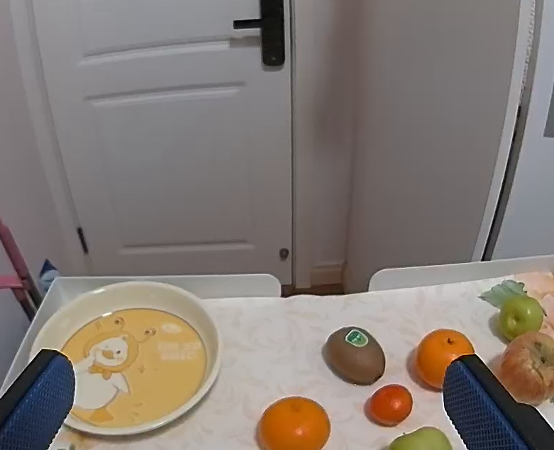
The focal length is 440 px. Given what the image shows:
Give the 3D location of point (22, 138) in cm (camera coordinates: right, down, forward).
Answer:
(-74.5, -25.8, 111.6)

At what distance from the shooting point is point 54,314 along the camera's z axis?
0.421 meters

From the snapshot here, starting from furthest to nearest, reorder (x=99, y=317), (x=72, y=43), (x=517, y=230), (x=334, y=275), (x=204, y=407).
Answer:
(x=334, y=275)
(x=72, y=43)
(x=517, y=230)
(x=99, y=317)
(x=204, y=407)

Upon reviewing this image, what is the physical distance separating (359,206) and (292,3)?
2.028 feet

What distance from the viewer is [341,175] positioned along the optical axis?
53.85 inches

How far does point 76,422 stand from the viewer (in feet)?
1.058

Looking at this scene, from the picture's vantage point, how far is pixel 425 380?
0.377 metres

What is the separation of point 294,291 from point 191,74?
0.845m

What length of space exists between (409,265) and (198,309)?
0.554 m

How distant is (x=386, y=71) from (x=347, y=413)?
30.26 inches

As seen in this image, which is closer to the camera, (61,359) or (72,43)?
(61,359)

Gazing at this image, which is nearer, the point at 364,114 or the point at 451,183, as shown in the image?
the point at 451,183

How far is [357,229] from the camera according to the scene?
136.1 centimetres

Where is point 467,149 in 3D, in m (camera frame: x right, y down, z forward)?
(0.273, -0.108, 0.582)

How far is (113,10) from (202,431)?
1106 mm

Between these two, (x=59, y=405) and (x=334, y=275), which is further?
(x=334, y=275)

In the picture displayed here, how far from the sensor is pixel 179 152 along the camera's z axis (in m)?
1.295

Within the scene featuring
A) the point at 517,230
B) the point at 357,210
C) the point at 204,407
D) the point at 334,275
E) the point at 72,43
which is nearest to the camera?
the point at 204,407

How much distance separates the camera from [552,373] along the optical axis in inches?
12.70

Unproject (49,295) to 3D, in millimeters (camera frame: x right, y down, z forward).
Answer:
(-259, 81, 448)

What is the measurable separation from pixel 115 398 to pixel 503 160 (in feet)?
1.700

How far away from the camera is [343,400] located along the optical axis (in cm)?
37.9

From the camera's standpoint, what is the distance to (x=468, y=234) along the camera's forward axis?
0.591 meters
